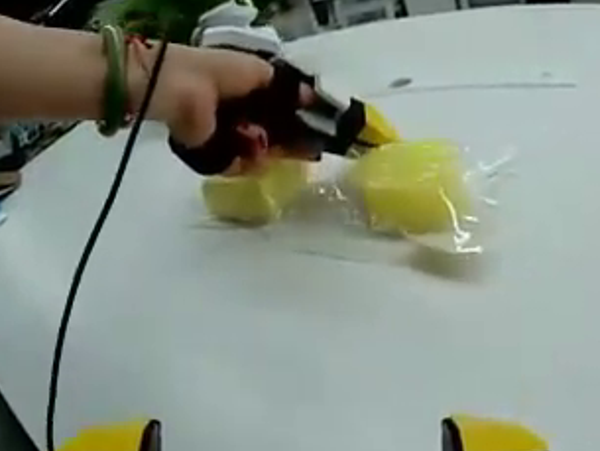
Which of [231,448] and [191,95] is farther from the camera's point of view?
[191,95]

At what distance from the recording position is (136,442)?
0.086m

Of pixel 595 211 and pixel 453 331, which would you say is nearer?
pixel 453 331

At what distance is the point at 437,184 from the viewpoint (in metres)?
0.272

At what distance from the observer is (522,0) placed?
228.9 centimetres

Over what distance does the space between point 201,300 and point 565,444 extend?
0.267m

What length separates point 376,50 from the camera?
80.3cm

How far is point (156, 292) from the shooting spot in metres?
0.348

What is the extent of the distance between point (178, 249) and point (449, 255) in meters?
0.256

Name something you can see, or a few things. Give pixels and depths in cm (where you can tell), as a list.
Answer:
- clear plastic wrap [455, 239]
- bigger block [410, 186]: 27.9 cm
- smaller block [254, 193]: 36.6 cm

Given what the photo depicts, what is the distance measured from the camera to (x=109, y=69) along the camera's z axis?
0.726 ft

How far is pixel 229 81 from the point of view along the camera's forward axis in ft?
0.891

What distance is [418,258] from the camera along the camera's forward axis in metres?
0.271

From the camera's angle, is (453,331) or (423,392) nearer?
(423,392)

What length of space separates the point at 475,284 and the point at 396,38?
78.0 centimetres

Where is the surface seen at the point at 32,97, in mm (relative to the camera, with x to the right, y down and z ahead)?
(-159, -78, 203)

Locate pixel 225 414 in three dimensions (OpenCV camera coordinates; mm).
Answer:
(-43, 108, 219)

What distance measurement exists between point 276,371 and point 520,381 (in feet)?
0.448
